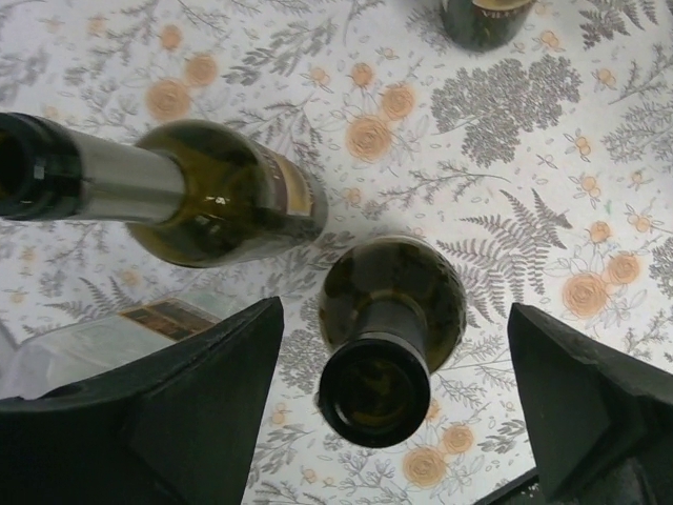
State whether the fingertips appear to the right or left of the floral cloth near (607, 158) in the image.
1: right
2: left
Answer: 2
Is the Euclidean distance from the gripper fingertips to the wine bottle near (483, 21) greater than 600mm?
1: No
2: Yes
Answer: 1
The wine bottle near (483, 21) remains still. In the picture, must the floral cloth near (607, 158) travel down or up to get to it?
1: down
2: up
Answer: 2
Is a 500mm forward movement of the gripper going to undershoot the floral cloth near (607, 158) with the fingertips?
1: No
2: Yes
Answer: 1
